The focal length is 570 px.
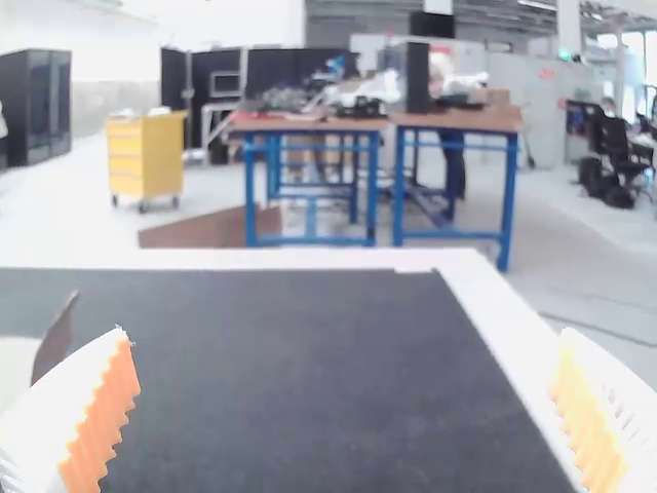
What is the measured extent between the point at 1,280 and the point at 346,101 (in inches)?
97.18

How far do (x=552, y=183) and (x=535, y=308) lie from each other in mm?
4495

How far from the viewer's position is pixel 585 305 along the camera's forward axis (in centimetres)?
305.9

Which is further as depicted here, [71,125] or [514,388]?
[71,125]

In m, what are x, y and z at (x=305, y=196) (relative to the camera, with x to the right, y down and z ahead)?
(-0.222, -0.446, 4.057)

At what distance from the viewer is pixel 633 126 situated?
23.296 feet

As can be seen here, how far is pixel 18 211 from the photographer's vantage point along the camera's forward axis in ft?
15.53

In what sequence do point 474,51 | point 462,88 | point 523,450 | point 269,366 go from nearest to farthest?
point 523,450, point 269,366, point 462,88, point 474,51

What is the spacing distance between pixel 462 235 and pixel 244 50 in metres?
4.80

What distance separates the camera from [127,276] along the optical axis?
94.8cm

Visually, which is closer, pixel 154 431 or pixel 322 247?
pixel 154 431

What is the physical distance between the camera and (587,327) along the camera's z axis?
9.048ft

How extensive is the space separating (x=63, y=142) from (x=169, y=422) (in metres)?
7.55

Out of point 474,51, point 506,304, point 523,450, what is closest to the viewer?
point 523,450

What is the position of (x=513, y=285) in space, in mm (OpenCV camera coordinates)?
(1109, 164, 3396)

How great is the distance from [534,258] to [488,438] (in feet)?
12.03

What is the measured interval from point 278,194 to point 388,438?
369.5 centimetres

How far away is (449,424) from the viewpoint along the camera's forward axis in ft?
1.76

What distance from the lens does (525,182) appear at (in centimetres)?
674.0

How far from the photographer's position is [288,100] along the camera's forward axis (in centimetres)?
343.7

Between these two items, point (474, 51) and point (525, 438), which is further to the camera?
point (474, 51)

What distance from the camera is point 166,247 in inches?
117.02

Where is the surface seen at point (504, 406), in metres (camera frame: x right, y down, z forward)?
(0.181, 0.159, 0.568)
